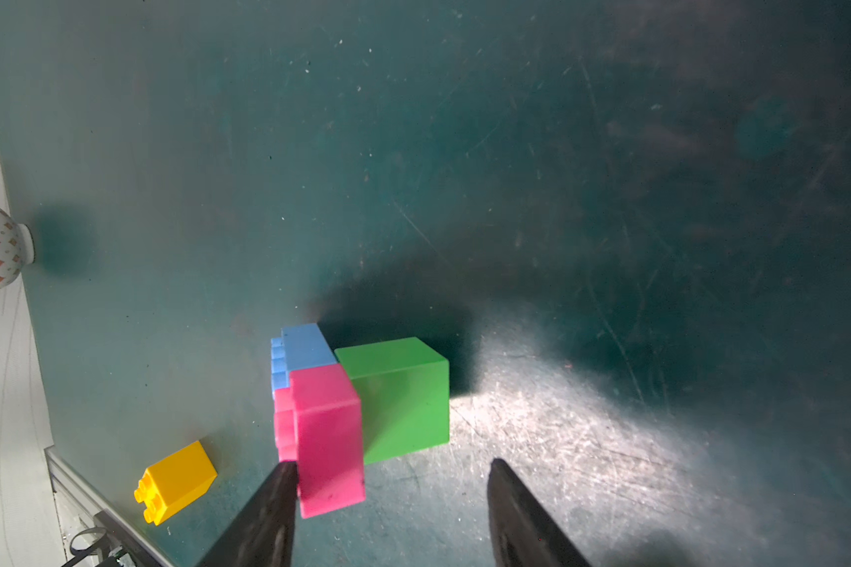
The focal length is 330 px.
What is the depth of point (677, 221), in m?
0.103
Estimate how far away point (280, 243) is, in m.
0.197
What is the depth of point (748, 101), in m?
0.092
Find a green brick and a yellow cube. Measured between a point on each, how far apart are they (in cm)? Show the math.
Green brick: at (396, 372), depth: about 12.1 cm
Yellow cube: at (178, 480), depth: about 25.5 cm
Offset across the image: about 19.4 cm
Depth offset = 25.5 - 12.1 = 13.4 cm
Distance = sqrt(offset across the image^2 + depth offset^2) = sqrt(19.4^2 + 13.4^2) = 23.6 cm
